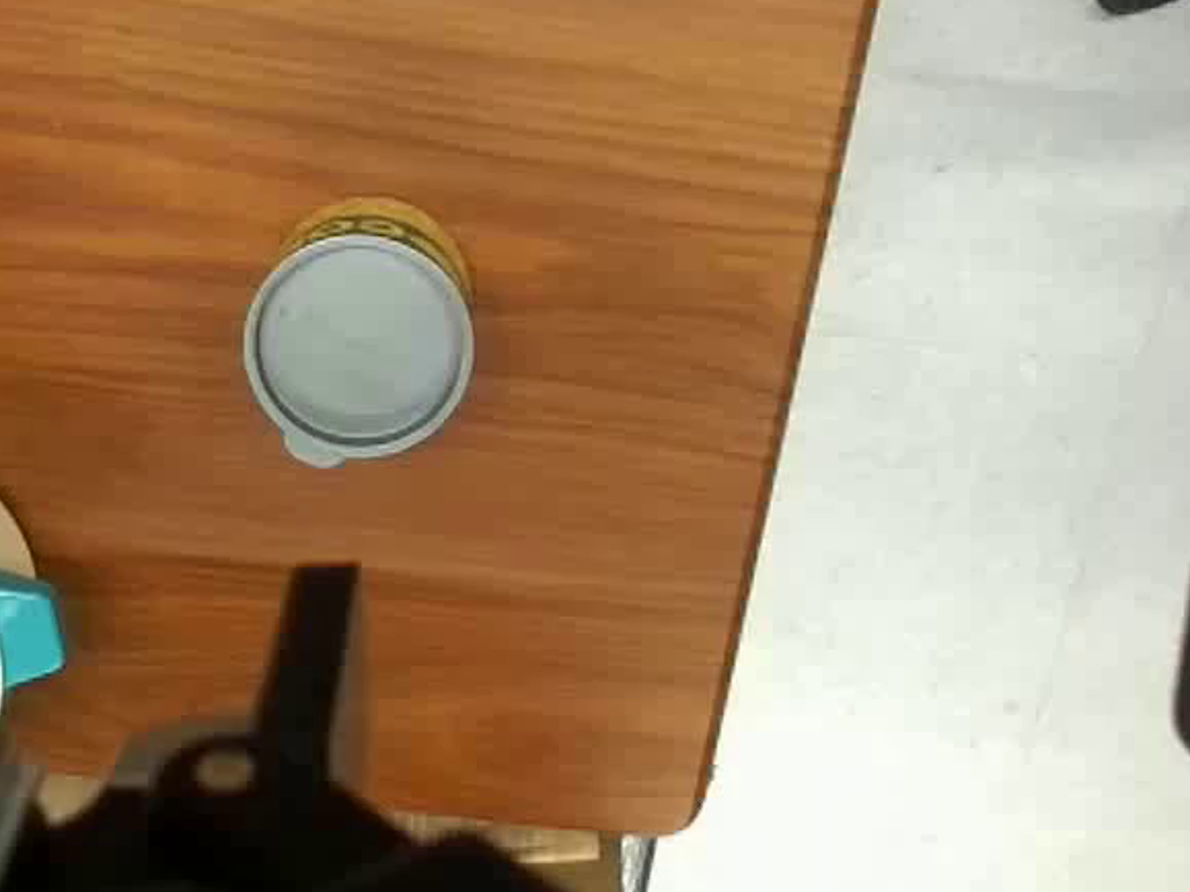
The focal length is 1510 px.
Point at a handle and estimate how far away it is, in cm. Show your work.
Pixel: (21, 603)
Opposite edges: (14, 576), (38, 676)
Size in the image = sqrt((38 - 14)^2 + (676 - 576)^2) = 103 px
Actual size ≈ 3.2 cm
Distance = focal length * actual size / size in the image = 1510 * 3.2 / 103 = 46.9 cm
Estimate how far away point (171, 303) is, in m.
0.48
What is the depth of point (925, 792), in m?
1.43
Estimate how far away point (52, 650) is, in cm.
46.1
